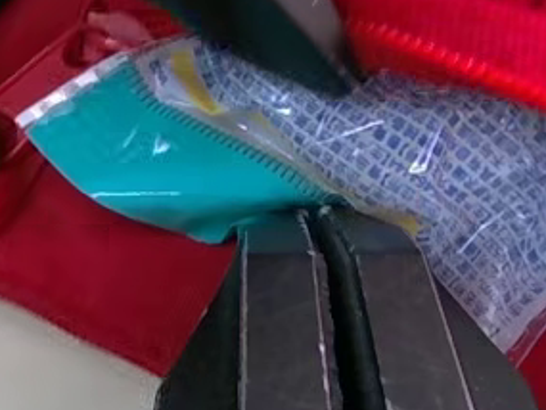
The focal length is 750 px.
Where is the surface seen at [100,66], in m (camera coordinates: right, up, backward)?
(-0.023, 0.019, -0.100)

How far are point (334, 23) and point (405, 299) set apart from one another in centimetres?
3.3

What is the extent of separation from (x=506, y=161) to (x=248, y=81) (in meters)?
0.03

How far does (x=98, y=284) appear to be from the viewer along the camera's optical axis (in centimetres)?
10.6

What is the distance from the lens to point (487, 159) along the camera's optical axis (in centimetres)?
9.2

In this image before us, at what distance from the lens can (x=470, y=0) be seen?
8.4cm

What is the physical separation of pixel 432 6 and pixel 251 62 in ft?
0.07

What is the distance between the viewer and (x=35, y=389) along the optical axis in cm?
9.8

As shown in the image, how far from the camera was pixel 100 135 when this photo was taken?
0.10 metres

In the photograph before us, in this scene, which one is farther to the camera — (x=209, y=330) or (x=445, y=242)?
(x=445, y=242)

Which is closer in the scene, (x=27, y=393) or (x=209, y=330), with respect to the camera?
(x=209, y=330)

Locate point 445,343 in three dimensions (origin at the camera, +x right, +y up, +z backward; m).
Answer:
(0.015, -0.012, -0.067)

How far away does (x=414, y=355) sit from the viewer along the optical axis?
2.57 inches

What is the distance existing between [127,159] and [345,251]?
3.1cm

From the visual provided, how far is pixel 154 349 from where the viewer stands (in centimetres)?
10.2

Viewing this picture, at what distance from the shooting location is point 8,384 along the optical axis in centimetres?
9.9

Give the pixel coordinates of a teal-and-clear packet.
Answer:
(386, 165)
